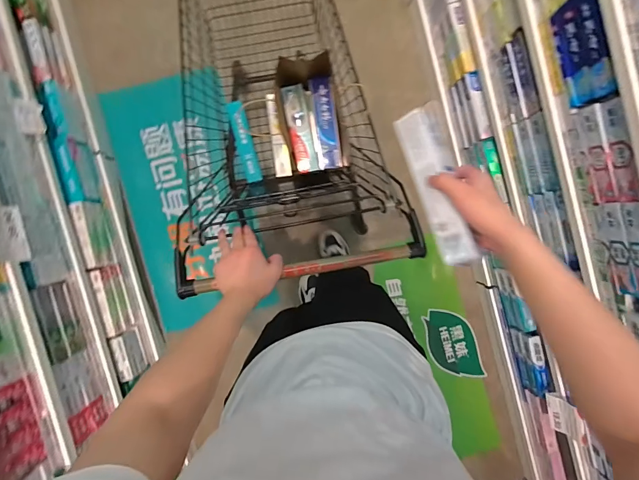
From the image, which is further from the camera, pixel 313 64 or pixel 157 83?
pixel 157 83

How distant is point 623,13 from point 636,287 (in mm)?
586

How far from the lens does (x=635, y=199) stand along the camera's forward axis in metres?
0.782

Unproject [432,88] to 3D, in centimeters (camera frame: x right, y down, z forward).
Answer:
(49.2, -66.1, 156.7)

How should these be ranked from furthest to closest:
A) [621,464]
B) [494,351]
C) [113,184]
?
[494,351]
[113,184]
[621,464]

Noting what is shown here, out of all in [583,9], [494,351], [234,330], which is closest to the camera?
[234,330]

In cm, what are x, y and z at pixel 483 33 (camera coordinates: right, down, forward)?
(51.5, -64.6, 112.7)

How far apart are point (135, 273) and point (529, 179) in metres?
1.434

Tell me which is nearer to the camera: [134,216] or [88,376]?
[88,376]

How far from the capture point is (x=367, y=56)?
1.588 meters

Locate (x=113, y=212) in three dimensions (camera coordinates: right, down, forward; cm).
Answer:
(-78.5, -10.6, 136.9)

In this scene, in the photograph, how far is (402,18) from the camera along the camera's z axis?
60.42 inches

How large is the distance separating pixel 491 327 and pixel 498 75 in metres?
0.998

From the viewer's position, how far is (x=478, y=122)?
1262mm

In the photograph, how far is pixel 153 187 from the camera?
154.5 centimetres

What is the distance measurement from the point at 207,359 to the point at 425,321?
4.176 feet

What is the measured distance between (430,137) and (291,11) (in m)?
0.790

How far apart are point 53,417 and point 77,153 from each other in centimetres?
86.9

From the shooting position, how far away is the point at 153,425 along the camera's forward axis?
0.377 meters

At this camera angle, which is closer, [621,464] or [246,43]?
[621,464]

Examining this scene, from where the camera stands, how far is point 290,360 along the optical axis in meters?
0.580

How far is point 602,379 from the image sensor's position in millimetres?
357

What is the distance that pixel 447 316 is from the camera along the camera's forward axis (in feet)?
5.142
